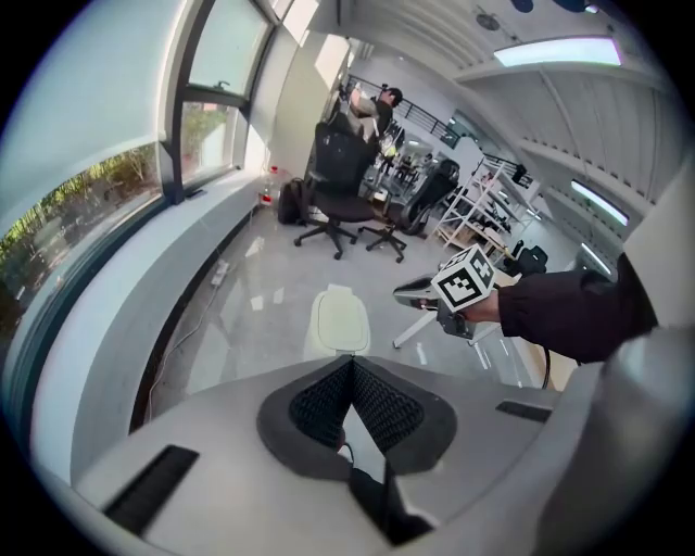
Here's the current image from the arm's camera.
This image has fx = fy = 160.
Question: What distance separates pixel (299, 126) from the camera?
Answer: Approximately 113.5 centimeters.

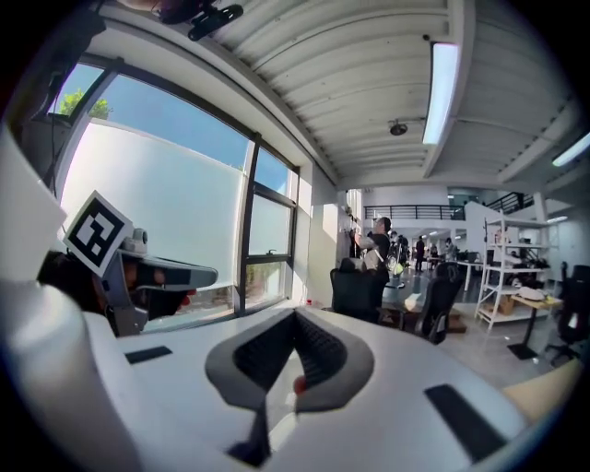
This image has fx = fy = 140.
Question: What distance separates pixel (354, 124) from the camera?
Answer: Approximately 143.9 centimeters.

